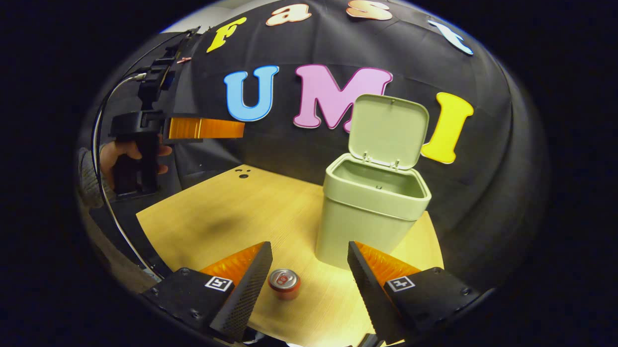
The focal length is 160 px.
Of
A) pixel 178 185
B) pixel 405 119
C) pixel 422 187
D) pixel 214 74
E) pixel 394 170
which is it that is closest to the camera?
pixel 422 187

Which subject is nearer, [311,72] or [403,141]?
[403,141]

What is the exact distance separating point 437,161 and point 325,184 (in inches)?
20.08

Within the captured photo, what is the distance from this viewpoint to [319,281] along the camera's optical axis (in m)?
0.31

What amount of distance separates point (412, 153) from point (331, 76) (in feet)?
1.35

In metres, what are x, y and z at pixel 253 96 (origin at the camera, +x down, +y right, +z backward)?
(-0.393, -0.245, -0.602)

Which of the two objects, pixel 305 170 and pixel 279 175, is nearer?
pixel 305 170

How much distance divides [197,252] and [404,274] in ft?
1.66

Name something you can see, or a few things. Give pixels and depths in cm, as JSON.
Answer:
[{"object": "pop can", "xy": [284, 283], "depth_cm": 20.1}, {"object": "desk", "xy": [230, 212], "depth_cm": 53.7}, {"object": "garbage bin", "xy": [370, 217], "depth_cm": 25.3}]

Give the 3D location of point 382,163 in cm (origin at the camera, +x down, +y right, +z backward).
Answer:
(-3.2, 19.9, -40.2)

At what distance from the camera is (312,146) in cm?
67.2

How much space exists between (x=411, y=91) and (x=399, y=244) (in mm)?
599

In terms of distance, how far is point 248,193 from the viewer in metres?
0.68

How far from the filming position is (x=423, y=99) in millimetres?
381

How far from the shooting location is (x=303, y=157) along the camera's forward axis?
73.2 centimetres

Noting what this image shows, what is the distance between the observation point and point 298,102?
0.58 meters

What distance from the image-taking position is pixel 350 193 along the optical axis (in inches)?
9.95

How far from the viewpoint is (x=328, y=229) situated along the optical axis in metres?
0.31
